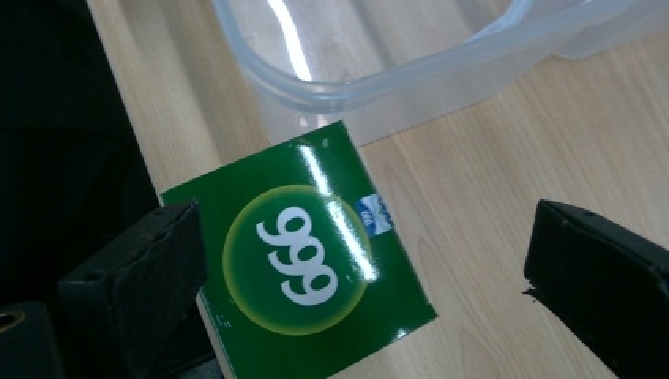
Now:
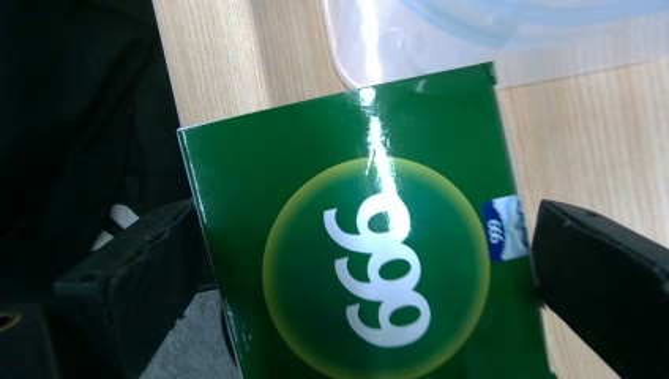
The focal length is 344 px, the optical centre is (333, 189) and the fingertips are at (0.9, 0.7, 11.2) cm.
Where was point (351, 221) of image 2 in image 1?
[274, 227]
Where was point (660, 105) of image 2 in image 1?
[507, 125]
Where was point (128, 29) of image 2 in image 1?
[111, 145]
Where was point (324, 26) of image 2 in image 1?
[256, 116]
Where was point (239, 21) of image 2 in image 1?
[195, 123]
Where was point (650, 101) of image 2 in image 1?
[500, 124]
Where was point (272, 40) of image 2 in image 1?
[220, 131]
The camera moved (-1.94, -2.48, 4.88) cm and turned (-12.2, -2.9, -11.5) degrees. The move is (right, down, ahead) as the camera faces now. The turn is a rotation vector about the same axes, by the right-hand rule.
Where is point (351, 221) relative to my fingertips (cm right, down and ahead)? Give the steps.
In image 1: (274, 227)
Lens distortion: small
Without the rotation = (274, 227) rotated by (12.2, 2.9, 11.5) degrees = (293, 143)
Shift in y = 143 - 221 = -78 px
Pixels from centre = 143 - 189 = -46 px
Depth = (focal length * move down - pixels from centre * move ahead) / shift = (344 * (-2.48) - (-46) * 4.88) / (-78) = (-853.12 - (-224.48)) / (-78) = -628.64 / (-78) = 8.1 cm
Right of the camera = (x - centre x) * depth / focal length = (351 - 333) * 8.1 / 344 = 0.4 cm
Down from the camera = (y - centre y) * depth / focal length = (221 - 189) * 8.1 / 344 = 0.8 cm
Offset = (right, down, depth) - fingertips = (0.4, 0.8, 8.1) - (0.9, 0.7, 11.2) = (-0.5, 0.1, -3.1) cm
Would closing now pinch that exact spot? maybe
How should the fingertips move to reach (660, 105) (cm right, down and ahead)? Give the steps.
In image 1: (507, 125)
Lens distortion: small
Without the rotation = (507, 125) rotated by (12.2, 2.9, 11.5) degrees = (558, 84)
Shift in x = 558 - 660 = -102 px
Pixels from centre = 558 - 333 = 225 px
Depth = (focal length * move right - pixels from centre * move ahead) / shift = (344 * (-1.94) - 225 * 4.88) / (-102) = (-667.36 - 1098) / (-102) = -1765.36 / (-102) = 17.3 cm
Right of the camera = (x - centre x) * depth / focal length = (660 - 333) * 17.3 / 344 = 16.4 cm
Down from the camera = (y - centre y) * depth / focal length = (105 - 189) * 17.3 / 344 = -4.2 cm
Offset = (right, down, depth) - fingertips = (16.4, -4.2, 17.3) - (0.9, 0.7, 11.2) = (15.5, -4.9, 6.1) cm
Would closing now pinch that exact spot? no
